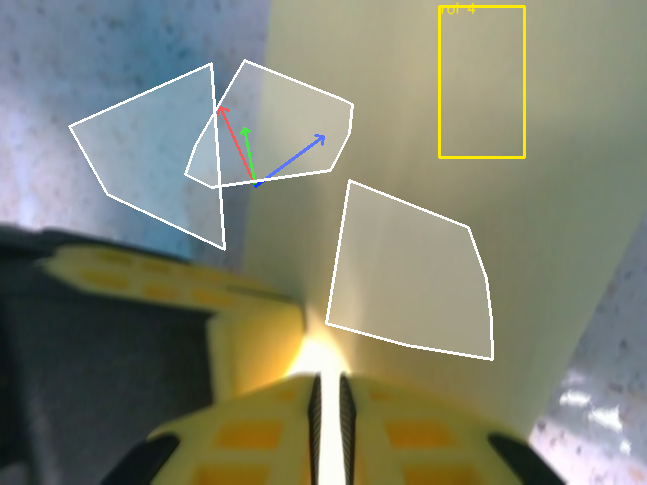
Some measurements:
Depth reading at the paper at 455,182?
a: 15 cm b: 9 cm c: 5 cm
b
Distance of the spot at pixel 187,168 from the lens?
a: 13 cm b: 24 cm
a
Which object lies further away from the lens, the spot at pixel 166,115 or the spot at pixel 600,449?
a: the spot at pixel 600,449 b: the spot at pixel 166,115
b
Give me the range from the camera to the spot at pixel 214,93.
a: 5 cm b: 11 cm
b
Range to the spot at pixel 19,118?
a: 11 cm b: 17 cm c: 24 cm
b
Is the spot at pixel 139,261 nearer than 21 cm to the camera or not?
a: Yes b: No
a
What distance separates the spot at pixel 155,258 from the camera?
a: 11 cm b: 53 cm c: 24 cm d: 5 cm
a
